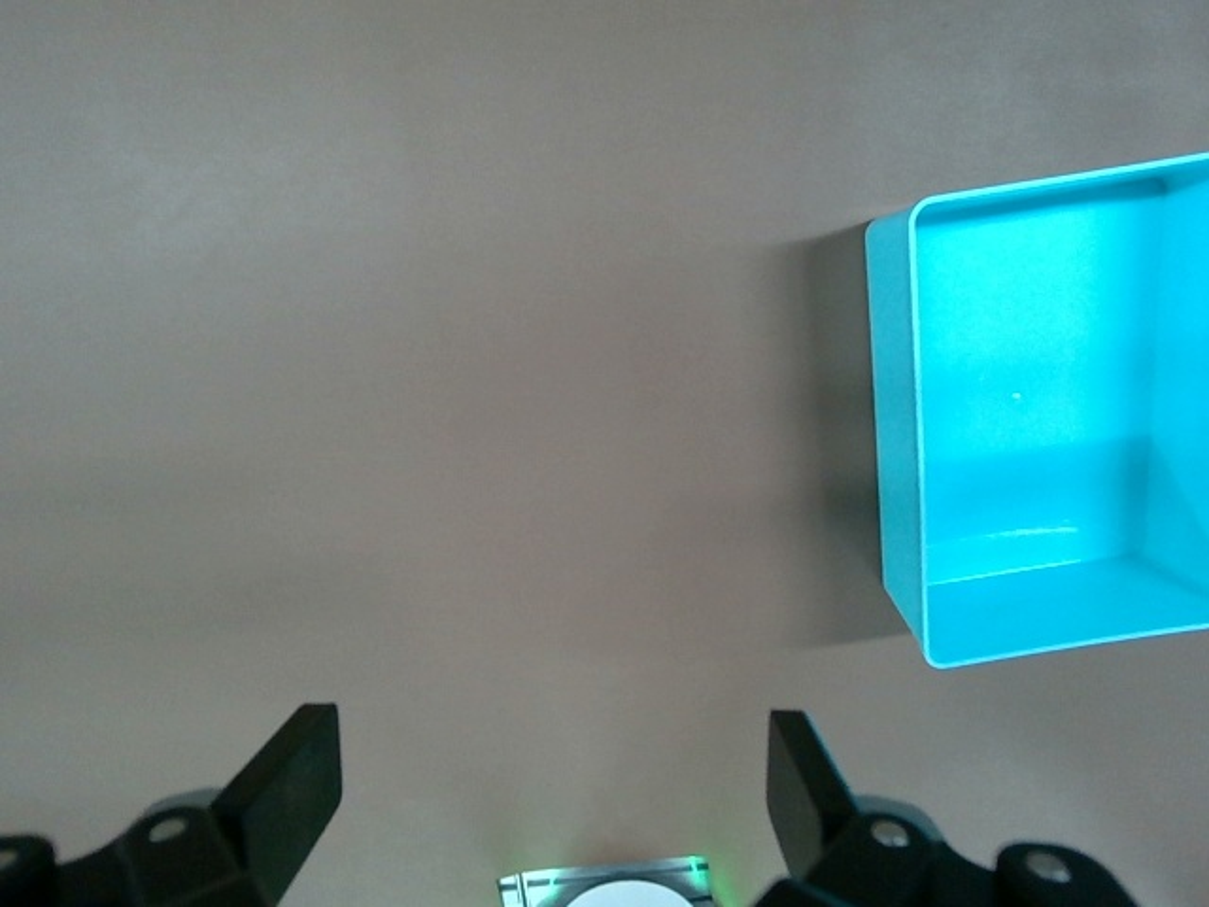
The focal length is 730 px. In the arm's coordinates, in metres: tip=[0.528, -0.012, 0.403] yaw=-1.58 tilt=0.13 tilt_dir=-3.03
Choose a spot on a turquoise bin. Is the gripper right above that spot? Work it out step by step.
Turquoise bin: at (903, 435)
Spot straight below the gripper: (581, 401)
Offset right in the picture ≈ 0.227 m
Offset up in the picture ≈ -0.016 m
Picture right, in the arm's axes = (cos(yaw), sin(yaw)) = (cos(-1.58), sin(-1.58)) = (-0.009, -1.000)
Picture up, in the arm's axes = (-sin(yaw), cos(yaw)) = (1.000, -0.009)
Move = offset right × picture right + offset up × picture up = 0.227 × (-0.009, -1.000) + (-0.016) × (1.000, -0.009) = (-0.018, -0.227) m
Target = tip + move = (0.528, -0.012) + (-0.018, -0.227) = (0.510, -0.239) m
Length of the move = √((-0.018)² + (-0.227)²) = 0.228 m
Lined up (within 0.02 m)? 0.228 ≥ 0.02, so no
